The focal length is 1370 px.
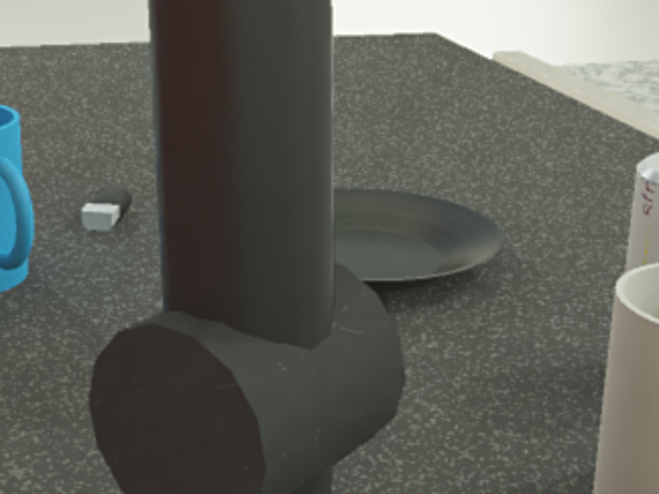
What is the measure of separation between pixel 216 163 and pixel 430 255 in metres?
0.503

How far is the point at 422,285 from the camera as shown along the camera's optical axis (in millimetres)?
850

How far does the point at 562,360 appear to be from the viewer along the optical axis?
0.751 metres

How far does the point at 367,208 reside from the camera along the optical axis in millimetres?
950

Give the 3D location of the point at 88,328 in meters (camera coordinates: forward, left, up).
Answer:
(0.778, 0.135, -0.046)

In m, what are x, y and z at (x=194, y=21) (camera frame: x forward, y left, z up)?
(0.389, 0.038, 0.064)

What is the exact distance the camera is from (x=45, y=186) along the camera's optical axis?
1.019 metres

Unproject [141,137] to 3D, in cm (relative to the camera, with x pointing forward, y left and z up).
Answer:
(115.1, 15.6, 9.1)

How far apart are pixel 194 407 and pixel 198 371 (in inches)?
0.50

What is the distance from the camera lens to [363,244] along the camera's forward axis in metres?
0.908

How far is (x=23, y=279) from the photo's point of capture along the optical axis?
844 millimetres

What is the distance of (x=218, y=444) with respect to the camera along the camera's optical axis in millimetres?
412

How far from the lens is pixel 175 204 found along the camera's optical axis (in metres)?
0.413

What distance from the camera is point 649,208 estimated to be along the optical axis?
2.222ft
